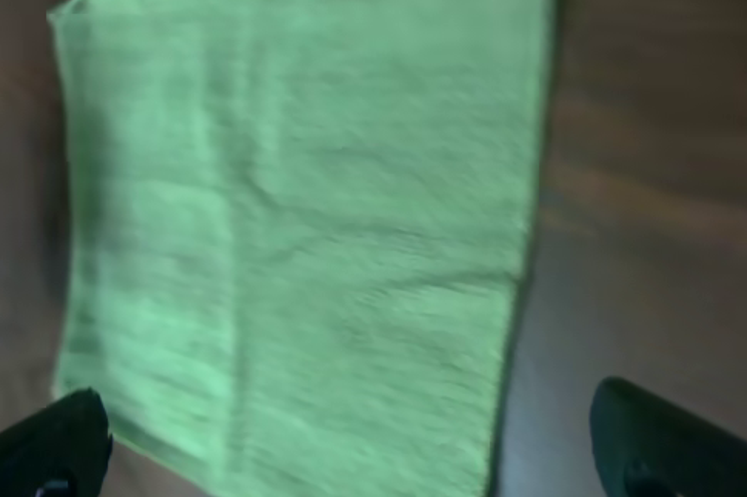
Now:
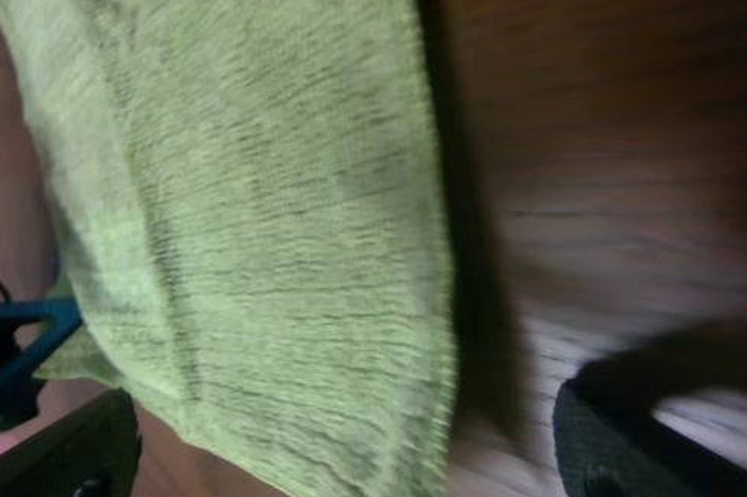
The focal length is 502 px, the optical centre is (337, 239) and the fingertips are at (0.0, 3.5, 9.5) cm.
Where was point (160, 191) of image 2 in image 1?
[257, 327]
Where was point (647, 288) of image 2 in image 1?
out of view
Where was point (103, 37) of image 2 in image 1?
[239, 208]
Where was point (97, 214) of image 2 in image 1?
[156, 300]
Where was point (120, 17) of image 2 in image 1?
[265, 203]
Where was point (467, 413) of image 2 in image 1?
out of view
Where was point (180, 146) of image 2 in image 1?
[292, 313]
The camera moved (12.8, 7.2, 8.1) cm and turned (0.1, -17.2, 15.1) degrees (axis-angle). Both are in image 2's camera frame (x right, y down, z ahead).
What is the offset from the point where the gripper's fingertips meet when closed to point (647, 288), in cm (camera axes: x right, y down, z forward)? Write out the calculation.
Same point in image 1: out of view, so can't triangulate
Estimated depth: about 8.1 cm
Right of the camera = (x - centre x) * depth / focal length = (647 - 337) * 8.1 / 502 = 5.0 cm
Down from the camera = (y - centre y) * depth / focal length = (288 - 239) * 8.1 / 502 = 0.8 cm
Offset = (right, down, depth) - fingertips = (5.0, 0.8, 8.1) - (0.0, 3.5, 9.5) = (5.0, -2.7, -1.4) cm
Would closing now pinch that exact spot? no
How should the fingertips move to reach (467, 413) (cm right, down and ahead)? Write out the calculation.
Same point in image 1: out of view, so can't triangulate
Estimated depth: about 11.2 cm
Right of the camera = (x - centre x) * depth / focal length = (467 - 337) * 11.2 / 502 = 2.9 cm
Down from the camera = (y - centre y) * depth / focal length = (413 - 239) * 11.2 / 502 = 3.9 cm
Offset = (right, down, depth) - fingertips = (2.9, 3.9, 11.2) - (0.0, 3.5, 9.5) = (2.9, 0.4, 1.7) cm
Would closing now pinch that exact spot? maybe
